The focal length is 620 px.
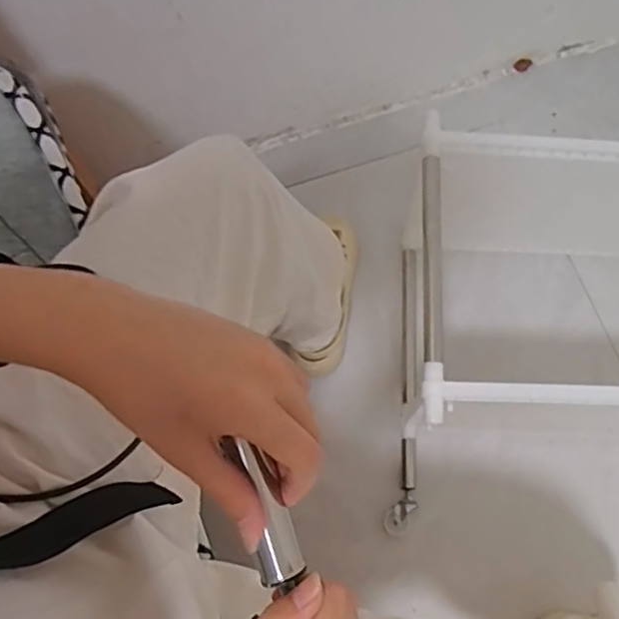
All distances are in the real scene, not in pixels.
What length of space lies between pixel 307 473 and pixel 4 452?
257mm

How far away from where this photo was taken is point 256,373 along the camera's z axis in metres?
0.269

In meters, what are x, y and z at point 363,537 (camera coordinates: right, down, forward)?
(0.079, 0.325, 0.865)

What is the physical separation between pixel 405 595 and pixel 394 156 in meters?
0.696

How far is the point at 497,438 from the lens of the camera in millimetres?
896

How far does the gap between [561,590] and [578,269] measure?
51.0 centimetres

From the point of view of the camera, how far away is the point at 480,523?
892mm

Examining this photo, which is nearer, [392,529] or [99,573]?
[99,573]

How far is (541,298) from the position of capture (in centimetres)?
99.1

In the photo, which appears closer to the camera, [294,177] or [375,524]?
[375,524]

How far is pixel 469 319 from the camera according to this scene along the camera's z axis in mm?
996

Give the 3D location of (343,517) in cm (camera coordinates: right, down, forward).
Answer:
(5.1, 29.8, 87.5)

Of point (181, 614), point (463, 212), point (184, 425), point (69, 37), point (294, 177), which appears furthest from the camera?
point (294, 177)

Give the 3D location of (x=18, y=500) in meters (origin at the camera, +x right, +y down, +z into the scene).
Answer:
(-0.190, 0.128, 0.432)

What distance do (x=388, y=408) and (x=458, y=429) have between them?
10.9 centimetres

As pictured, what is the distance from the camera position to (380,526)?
0.872m

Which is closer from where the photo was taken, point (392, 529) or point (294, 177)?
point (392, 529)

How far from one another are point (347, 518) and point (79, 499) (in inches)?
20.11

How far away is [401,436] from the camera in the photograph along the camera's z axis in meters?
0.909

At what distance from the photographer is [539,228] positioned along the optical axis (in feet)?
3.211

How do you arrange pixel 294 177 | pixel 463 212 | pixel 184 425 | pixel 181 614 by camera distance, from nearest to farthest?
1. pixel 184 425
2. pixel 181 614
3. pixel 463 212
4. pixel 294 177

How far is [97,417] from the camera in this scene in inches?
18.31

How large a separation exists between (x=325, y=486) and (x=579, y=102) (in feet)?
2.689
